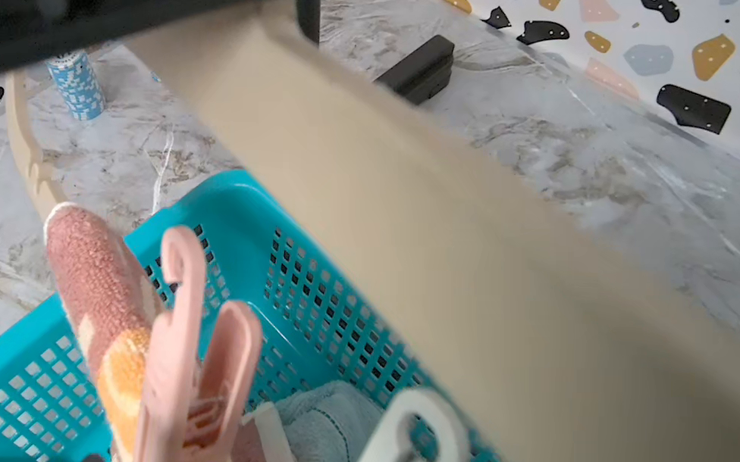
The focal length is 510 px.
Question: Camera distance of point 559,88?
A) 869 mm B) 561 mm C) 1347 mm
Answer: B)

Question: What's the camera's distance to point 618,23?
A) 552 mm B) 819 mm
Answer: A)

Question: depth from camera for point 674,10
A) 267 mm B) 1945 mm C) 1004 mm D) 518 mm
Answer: D)

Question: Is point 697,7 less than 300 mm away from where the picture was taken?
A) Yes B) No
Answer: B)

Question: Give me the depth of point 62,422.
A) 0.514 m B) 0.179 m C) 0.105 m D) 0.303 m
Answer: D)

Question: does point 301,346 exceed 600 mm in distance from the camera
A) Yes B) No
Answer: B)

